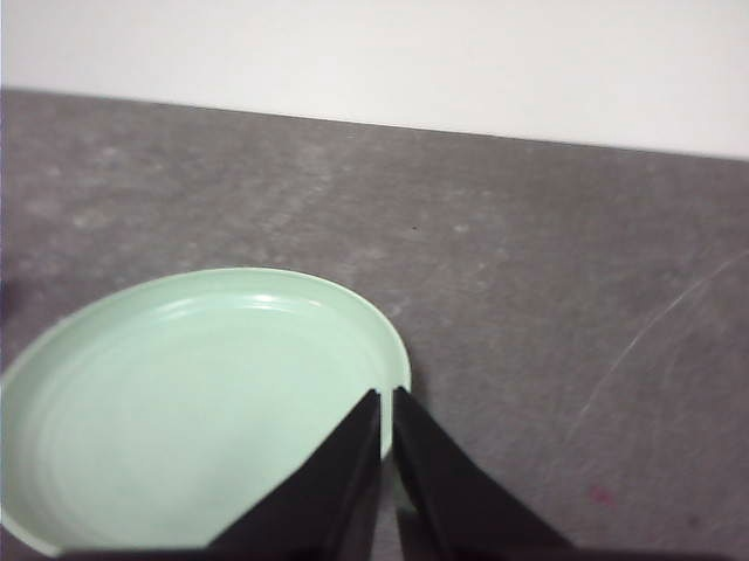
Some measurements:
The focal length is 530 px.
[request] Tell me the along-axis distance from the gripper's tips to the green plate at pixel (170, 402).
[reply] Approximately 14 centimetres.
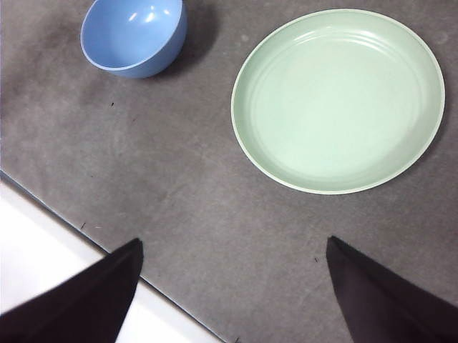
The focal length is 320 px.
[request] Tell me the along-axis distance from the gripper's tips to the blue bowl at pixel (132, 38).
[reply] Approximately 37 centimetres.
